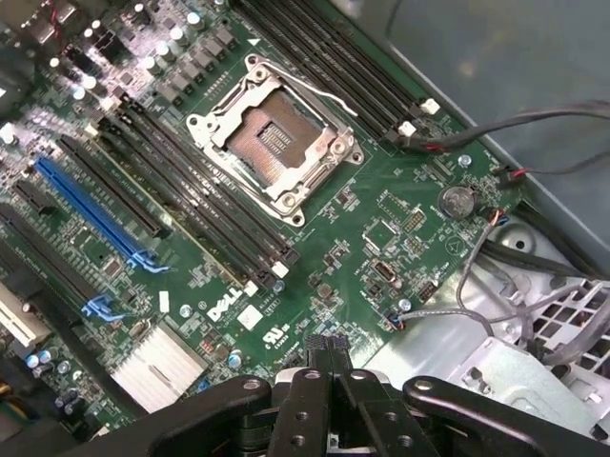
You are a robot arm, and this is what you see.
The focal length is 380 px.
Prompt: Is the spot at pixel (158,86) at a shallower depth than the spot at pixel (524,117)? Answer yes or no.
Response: no

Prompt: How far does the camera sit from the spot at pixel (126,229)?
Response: 245 mm

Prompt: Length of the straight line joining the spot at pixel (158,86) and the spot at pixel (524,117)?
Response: 216 mm

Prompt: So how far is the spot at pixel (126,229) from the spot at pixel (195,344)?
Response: 88 mm

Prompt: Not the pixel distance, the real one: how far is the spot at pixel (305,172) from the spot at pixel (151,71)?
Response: 122 mm

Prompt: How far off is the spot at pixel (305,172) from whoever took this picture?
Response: 239 mm

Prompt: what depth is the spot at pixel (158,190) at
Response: 241 mm

